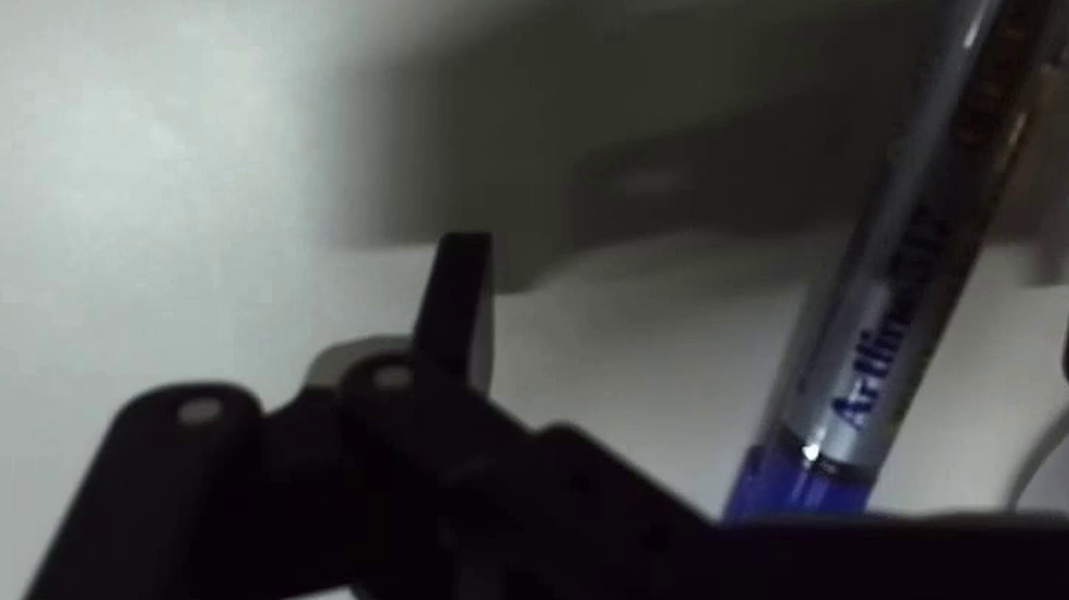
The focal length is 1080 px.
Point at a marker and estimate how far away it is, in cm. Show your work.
Pixel: (879, 309)
Opposite edges: (873, 191), (981, 240)
Apparent size = √((981 − 873)² + (240 − 191)²) = 119 px
Physical size ≈ 1.7 cm
Distance from the camera = focal length × physical size ÷ apparent size = 1080 × 1.7 ÷ 119 = 15.4 cm
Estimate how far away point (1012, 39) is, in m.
0.152
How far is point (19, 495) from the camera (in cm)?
17.9
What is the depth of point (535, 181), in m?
0.169
